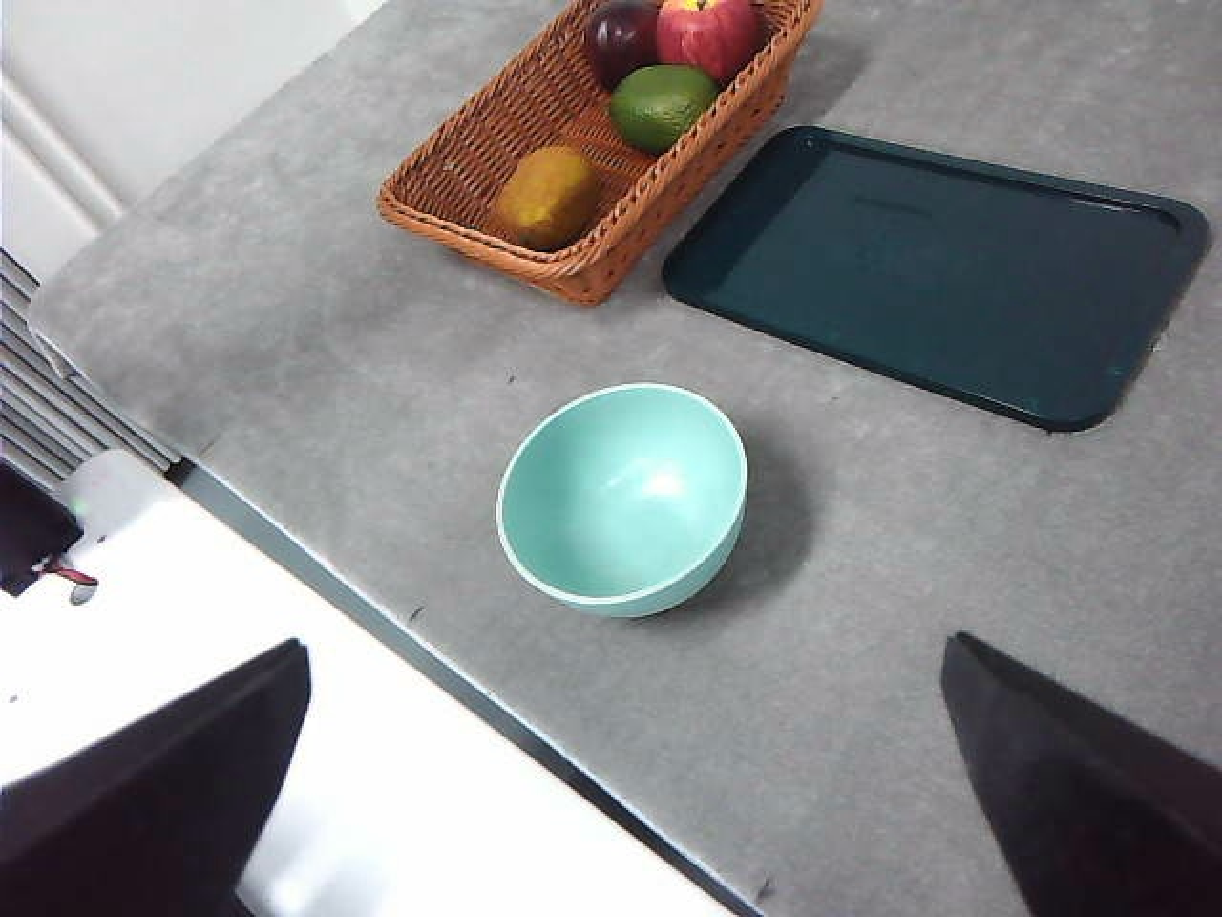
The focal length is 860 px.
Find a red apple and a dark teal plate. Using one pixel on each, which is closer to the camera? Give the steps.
Red apple: at (715, 37), depth ~ 56.2 cm
Dark teal plate: at (1012, 291), depth ~ 46.0 cm
Comparison: 46.0 < 56.2
Closer: dark teal plate
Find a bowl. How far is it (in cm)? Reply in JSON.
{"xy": [621, 497], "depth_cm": 44.8}
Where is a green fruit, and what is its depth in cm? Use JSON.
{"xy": [659, 100], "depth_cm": 55.4}
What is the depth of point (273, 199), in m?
0.72
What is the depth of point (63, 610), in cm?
51.4
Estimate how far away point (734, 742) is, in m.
0.37
